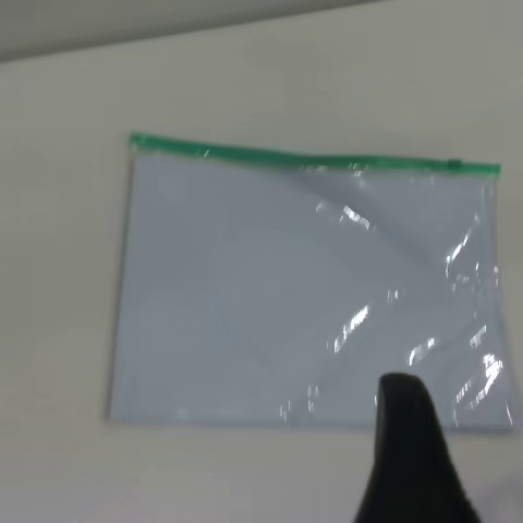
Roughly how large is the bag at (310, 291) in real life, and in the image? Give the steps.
Physical span ≈ 29.5 cm
Edges: (123, 277), (500, 306)
Span in the image = sqrt((500 - 123)^2 + (306 - 277)^2) = 378 px
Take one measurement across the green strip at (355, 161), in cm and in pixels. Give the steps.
Physical span ≈ 31.5 cm
Edges: (130, 142), (499, 174)
Span in the image = sqrt((499 - 130)^2 + (174 - 142)^2) = 370 px
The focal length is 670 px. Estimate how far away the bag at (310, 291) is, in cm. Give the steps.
Distance = focal length * physical span / span in the image = 670 * 29.5 / 378 = 52.3 cm
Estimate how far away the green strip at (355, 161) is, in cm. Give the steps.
Distance = focal length * physical span / span in the image = 670 * 31.5 / 370 = 57.0 cm
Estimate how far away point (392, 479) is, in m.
0.089
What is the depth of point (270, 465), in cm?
46.8
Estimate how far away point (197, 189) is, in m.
0.552
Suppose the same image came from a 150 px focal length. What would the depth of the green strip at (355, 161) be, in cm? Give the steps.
Distance = focal length * physical span / span in the image = 150 * 31.5 / 370 = 12.8 cm
